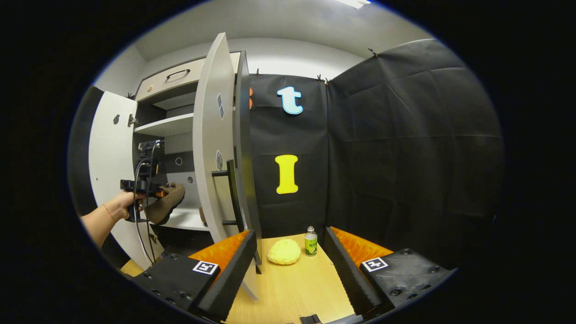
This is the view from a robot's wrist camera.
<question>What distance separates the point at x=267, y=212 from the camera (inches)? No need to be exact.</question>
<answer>It's about 41 inches away.</answer>
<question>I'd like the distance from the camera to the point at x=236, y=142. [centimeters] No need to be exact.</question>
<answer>The point at x=236, y=142 sits about 41 centimeters away.</answer>
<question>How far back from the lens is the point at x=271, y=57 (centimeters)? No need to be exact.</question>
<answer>Its depth is about 107 centimeters.</answer>
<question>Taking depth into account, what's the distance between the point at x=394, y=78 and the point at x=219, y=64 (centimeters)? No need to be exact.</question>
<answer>79 centimeters or so.</answer>
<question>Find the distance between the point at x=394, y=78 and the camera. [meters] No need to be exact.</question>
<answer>It's roughly 0.49 meters from the lens.</answer>
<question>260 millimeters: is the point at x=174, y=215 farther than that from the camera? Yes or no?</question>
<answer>Yes</answer>
